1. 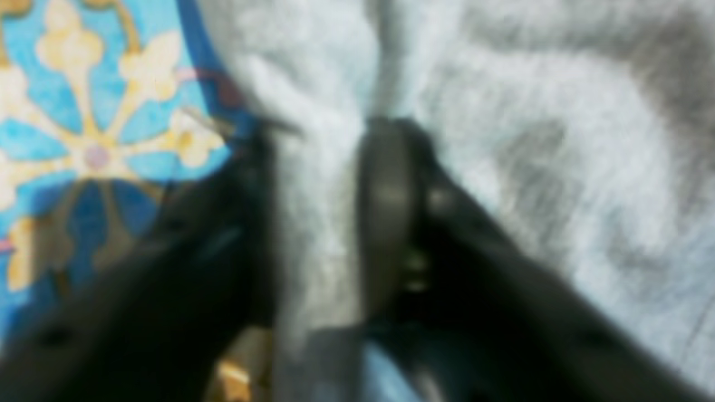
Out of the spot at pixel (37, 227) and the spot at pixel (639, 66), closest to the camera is the spot at pixel (37, 227).
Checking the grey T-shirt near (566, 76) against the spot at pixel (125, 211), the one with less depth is the spot at pixel (125, 211).
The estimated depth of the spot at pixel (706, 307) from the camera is 15 centimetres.
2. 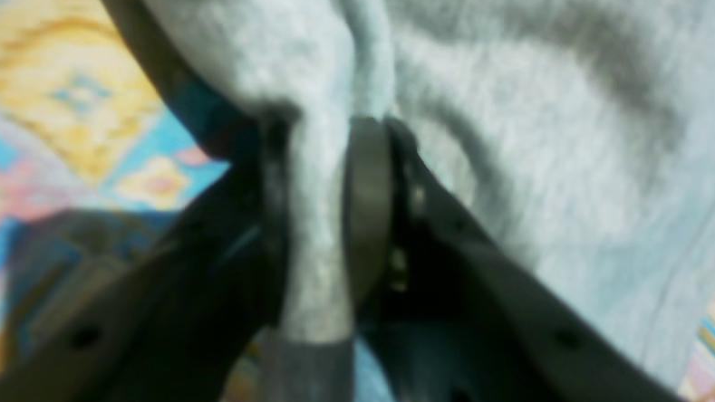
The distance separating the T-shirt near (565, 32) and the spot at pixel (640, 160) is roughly 4 centimetres.
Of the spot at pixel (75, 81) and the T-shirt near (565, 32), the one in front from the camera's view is the spot at pixel (75, 81).
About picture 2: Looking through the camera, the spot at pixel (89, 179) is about 11 centimetres away.
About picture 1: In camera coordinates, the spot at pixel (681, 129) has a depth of 14 centimetres.
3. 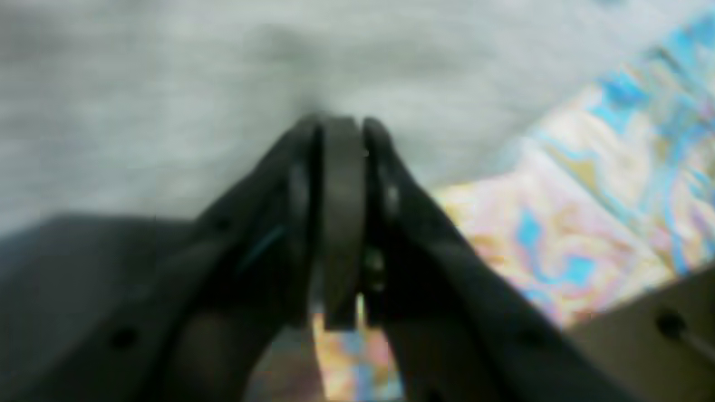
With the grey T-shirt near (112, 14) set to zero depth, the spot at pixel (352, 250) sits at -4 centimetres.
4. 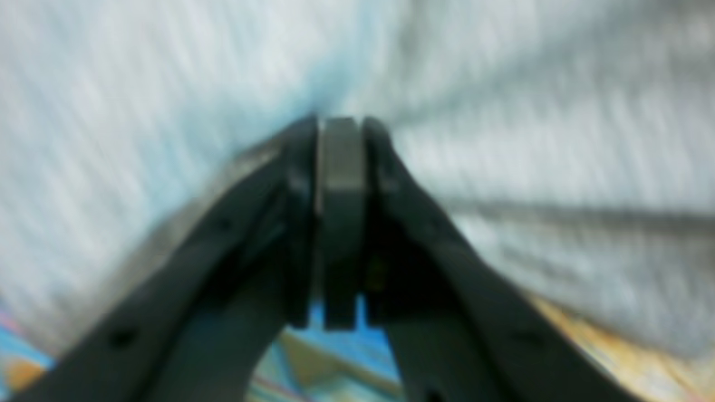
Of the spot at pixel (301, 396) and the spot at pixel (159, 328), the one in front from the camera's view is the spot at pixel (159, 328).
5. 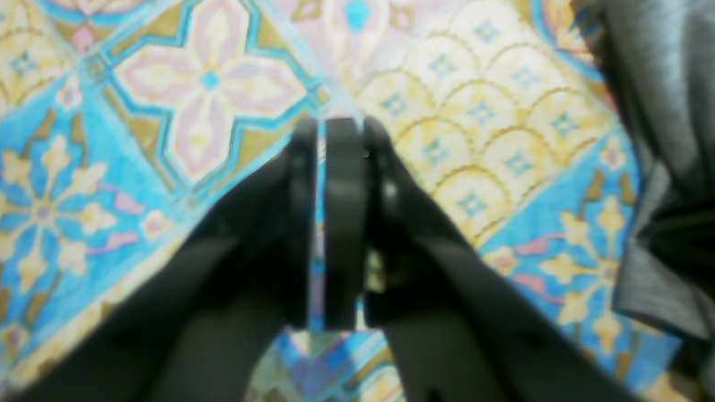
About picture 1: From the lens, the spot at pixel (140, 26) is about 10 centimetres away.
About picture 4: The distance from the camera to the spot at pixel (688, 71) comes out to 14 centimetres.
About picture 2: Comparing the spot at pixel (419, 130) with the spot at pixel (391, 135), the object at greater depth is the spot at pixel (419, 130).
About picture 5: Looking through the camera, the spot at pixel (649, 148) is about 22 centimetres away.
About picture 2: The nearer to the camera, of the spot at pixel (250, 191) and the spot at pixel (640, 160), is the spot at pixel (250, 191).
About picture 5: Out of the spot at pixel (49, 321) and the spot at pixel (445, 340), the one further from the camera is the spot at pixel (49, 321).
